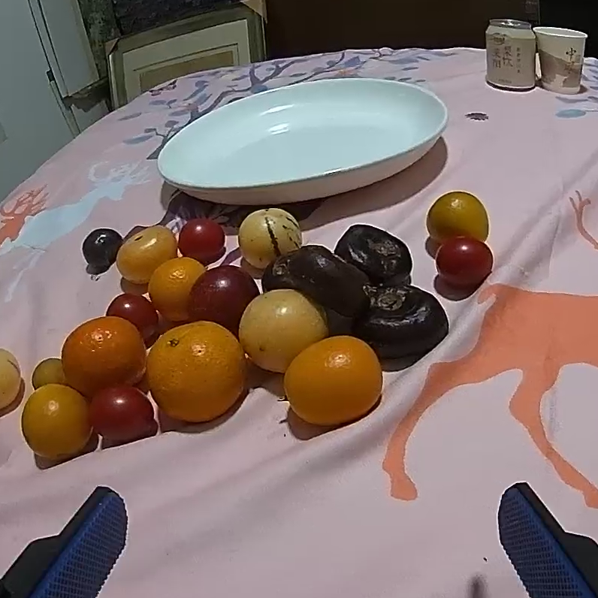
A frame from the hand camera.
true distance the paper cup @ [560, 49] to the orange fruit @ [335, 381] ... 54cm.
the paper cup depth estimate ... 41cm.
deeper of the orange fruit @ [335, 381] and the white oval dish ... The white oval dish.
the orange fruit @ [335, 381] breadth ... 4cm.
